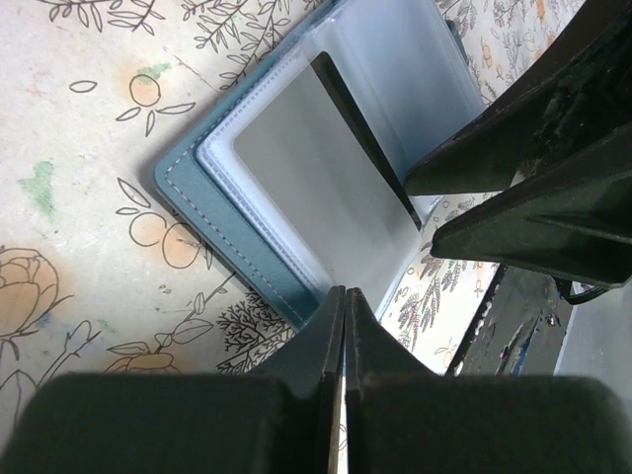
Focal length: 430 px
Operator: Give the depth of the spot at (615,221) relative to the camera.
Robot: 14.8 centimetres.
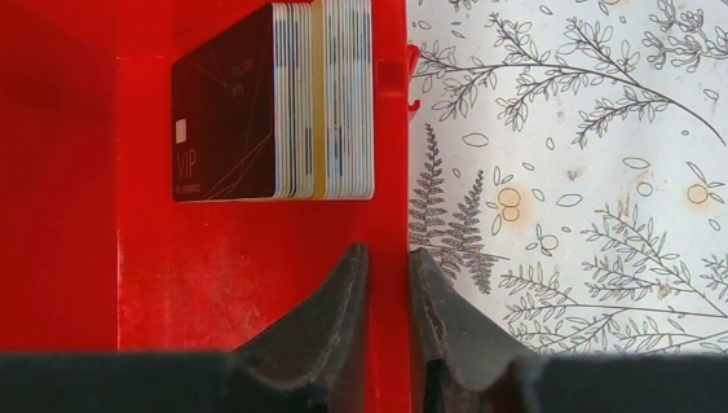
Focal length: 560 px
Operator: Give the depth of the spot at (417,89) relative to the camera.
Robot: 22.3 centimetres.
